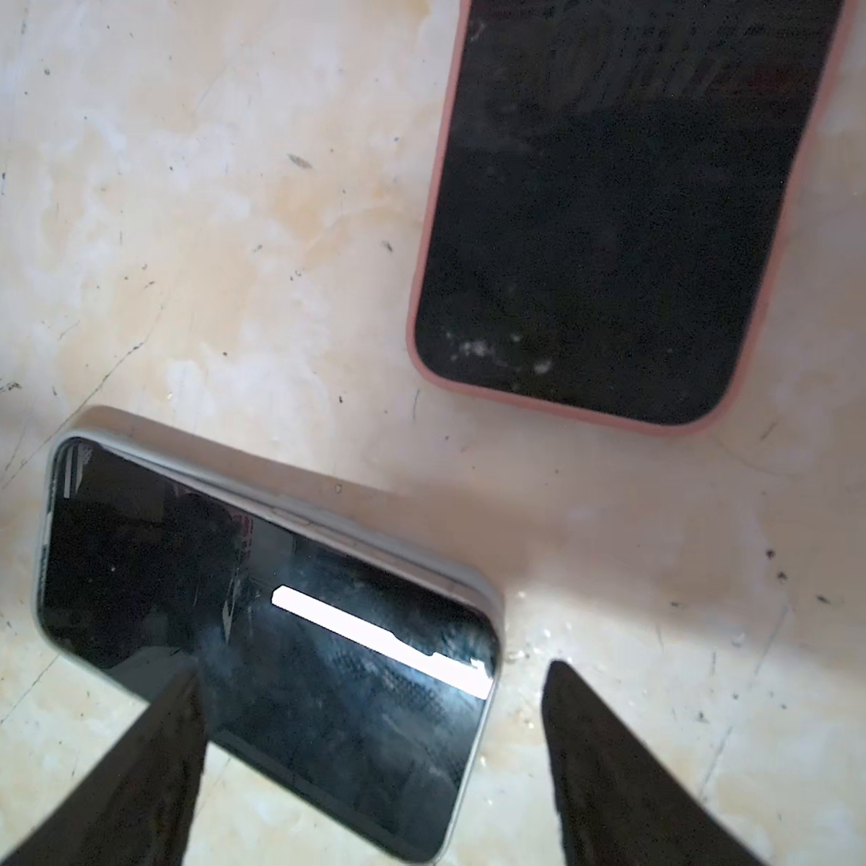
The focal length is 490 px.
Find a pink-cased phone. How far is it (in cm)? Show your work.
Location: (604, 210)
Opposite edges: (436, 164), (779, 221)
Apparent size = √((779 - 436)² + (221 - 164)²) = 348 px
Real size ≈ 7.0 cm
Depth = focal length × real size / apparent size = 490 × 7.0 / 348 = 9.9 cm
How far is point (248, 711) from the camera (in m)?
0.144
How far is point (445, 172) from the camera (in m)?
0.113
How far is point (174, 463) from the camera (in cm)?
15.1
